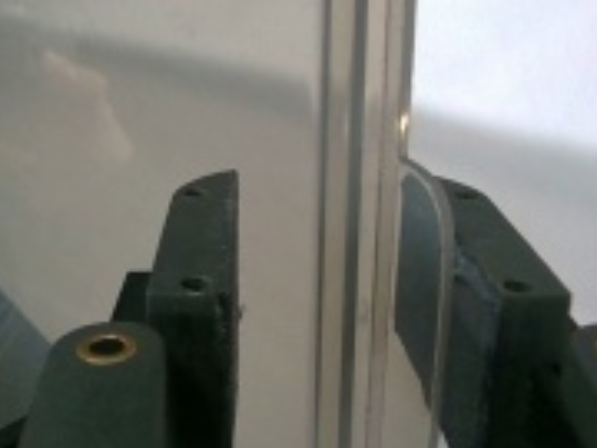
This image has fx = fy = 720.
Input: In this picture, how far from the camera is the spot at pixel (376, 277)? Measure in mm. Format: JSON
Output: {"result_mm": 94}
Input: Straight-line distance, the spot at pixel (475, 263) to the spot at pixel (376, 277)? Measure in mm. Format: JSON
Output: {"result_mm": 16}
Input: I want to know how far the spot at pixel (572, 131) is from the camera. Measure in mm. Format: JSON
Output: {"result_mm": 158}
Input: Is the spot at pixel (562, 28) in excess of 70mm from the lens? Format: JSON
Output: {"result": true}
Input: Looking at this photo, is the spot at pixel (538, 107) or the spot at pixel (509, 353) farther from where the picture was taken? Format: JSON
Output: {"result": "spot at pixel (538, 107)"}
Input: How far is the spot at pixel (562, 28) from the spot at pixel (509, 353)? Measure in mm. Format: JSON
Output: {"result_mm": 118}
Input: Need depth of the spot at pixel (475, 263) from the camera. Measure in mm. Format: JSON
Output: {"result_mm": 82}
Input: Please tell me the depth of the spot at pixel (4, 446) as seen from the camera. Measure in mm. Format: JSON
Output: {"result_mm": 67}
